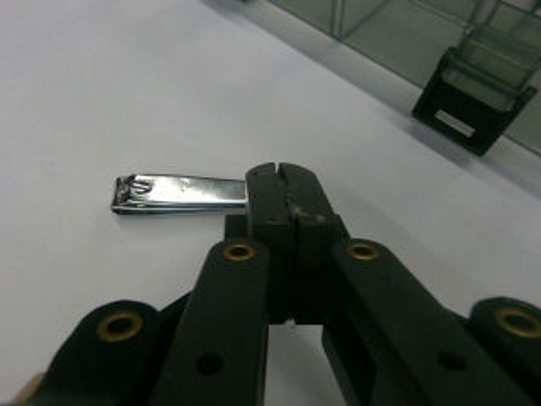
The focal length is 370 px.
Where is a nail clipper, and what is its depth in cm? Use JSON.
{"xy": [176, 195], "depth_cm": 12.2}
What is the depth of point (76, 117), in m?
0.149
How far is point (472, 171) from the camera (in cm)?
11.7
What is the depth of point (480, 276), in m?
0.103
